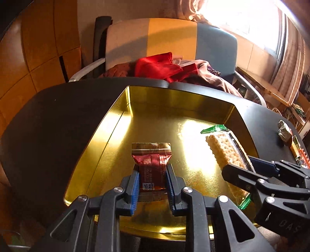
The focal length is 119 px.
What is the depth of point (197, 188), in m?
0.161
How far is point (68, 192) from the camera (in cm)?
10.6
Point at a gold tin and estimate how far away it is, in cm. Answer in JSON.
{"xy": [116, 124], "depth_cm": 24.2}
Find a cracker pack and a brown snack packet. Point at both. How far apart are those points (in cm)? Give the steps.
Cracker pack: at (225, 155), depth ≈ 10.9 cm
Brown snack packet: at (151, 164), depth ≈ 10.7 cm
Gap in the image plane ≈ 7.7 cm
Depth gap = 10.9 − 10.7 = 0.2 cm
Straight-line distance = √(gap in the image plane² + depth gap²) = √(7.7² + 0.2²) = 7.7 cm
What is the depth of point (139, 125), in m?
0.250
